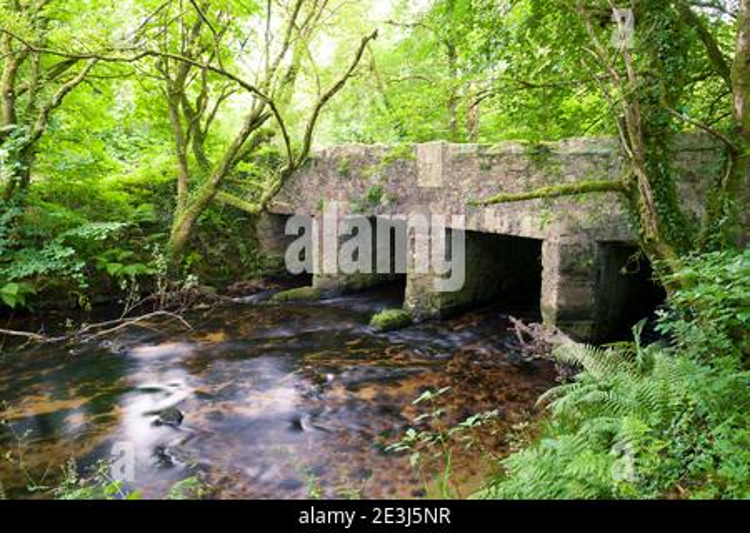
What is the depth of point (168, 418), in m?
5.617
